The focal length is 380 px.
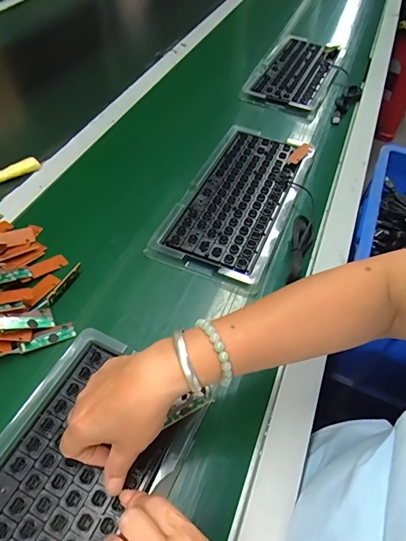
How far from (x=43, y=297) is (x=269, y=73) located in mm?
702

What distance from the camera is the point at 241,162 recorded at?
0.62 m

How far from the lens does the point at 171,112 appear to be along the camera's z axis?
4.023ft

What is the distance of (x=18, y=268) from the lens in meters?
0.47

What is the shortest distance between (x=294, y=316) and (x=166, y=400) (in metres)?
0.12

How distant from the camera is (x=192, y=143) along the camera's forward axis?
1.25 m

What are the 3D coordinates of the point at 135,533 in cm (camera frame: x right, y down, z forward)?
(-4.8, 18.5, 26.7)

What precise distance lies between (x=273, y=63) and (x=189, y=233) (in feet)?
1.93

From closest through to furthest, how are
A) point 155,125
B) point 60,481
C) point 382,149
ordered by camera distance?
point 60,481, point 382,149, point 155,125

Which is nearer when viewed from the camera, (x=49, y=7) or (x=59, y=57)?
(x=49, y=7)

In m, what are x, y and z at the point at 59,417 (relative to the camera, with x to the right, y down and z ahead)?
(-0.137, 0.140, 0.361)

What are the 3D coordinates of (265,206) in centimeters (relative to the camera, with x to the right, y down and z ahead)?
(9.2, -9.4, 55.6)

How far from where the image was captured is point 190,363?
283 millimetres

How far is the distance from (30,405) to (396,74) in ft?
9.21

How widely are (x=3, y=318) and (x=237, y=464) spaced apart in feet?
1.07

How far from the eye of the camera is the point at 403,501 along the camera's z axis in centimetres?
21.8

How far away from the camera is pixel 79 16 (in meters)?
1.49

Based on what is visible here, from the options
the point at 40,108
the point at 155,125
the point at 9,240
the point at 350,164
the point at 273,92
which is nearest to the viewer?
the point at 9,240

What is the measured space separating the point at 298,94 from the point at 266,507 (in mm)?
739

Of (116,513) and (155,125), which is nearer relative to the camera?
(116,513)

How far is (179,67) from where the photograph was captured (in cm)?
114.1

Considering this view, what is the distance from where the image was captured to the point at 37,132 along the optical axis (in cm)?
192.8

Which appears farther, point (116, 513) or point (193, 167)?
point (193, 167)
